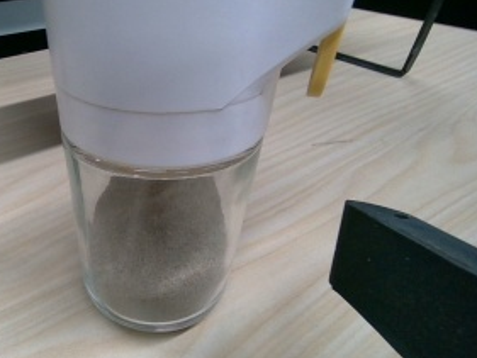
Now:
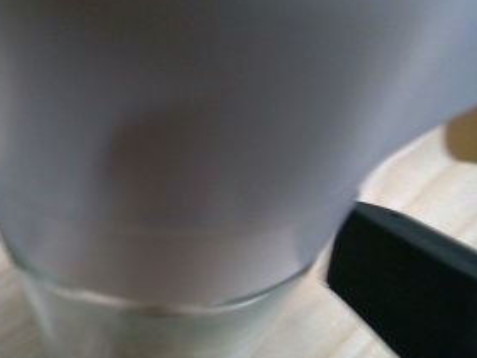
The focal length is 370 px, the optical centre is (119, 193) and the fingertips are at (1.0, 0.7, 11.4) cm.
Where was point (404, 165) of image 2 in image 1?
[368, 169]
